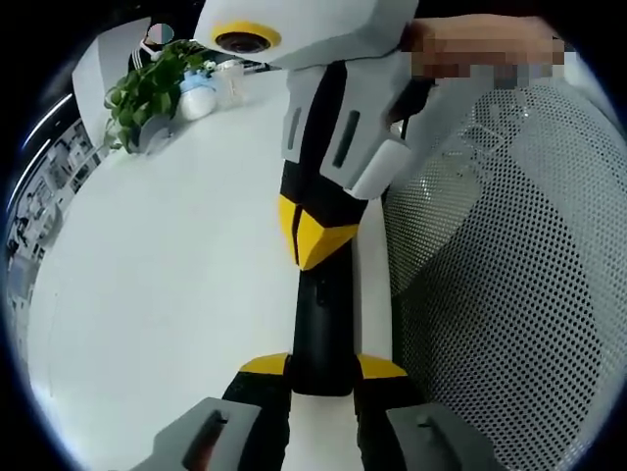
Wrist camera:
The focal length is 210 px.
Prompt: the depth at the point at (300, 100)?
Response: 3.8 in

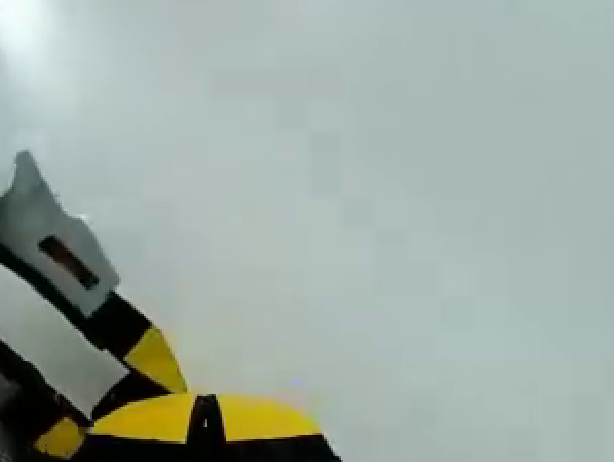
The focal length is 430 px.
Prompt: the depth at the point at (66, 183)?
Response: 11.3 in

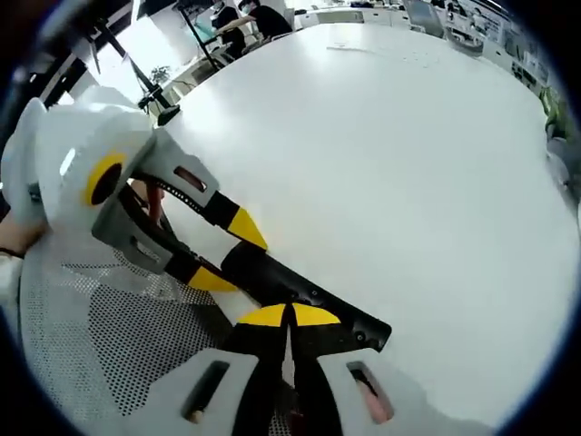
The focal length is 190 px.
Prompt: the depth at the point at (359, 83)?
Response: 10.1 in

